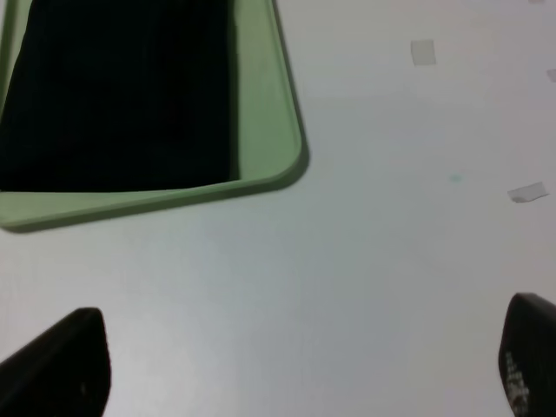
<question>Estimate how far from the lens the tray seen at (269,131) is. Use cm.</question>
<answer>Its depth is about 42.5 cm.</answer>
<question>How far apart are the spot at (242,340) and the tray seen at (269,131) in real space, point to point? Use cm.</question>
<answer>They're about 16.7 cm apart.</answer>
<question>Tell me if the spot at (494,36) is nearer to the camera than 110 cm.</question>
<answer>Yes.</answer>
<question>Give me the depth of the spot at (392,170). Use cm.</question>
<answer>It's 40.7 cm away.</answer>
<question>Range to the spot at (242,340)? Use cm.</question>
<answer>35.4 cm.</answer>
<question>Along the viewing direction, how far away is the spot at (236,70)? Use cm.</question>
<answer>45.7 cm or so.</answer>
